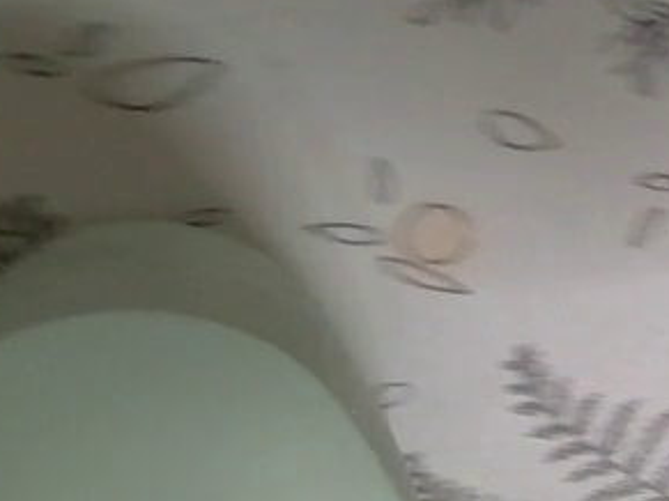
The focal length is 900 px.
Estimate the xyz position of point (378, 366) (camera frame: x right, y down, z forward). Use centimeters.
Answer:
(0.5, 1.4, 10.6)

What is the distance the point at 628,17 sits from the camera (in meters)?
0.090

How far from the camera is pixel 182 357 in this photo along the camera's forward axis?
0.073 meters

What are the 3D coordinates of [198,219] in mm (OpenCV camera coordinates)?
(-13, -3, 96)

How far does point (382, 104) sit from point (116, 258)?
3.0 cm

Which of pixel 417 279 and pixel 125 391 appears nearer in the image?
pixel 125 391

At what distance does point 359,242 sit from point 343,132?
0.041 ft

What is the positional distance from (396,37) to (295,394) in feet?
0.120

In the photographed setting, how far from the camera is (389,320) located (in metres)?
0.103

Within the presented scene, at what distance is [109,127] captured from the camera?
0.300ft

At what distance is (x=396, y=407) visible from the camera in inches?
4.26

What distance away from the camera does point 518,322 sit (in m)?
0.105

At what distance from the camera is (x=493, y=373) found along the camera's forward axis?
10.7 centimetres

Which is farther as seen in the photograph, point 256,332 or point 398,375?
point 398,375

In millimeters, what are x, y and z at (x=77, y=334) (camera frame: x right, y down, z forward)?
(-19, 7, 73)

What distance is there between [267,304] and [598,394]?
50 mm

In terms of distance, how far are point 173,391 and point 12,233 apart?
1.21 inches

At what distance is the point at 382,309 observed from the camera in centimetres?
10.2

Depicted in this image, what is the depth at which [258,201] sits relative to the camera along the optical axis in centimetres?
9.6
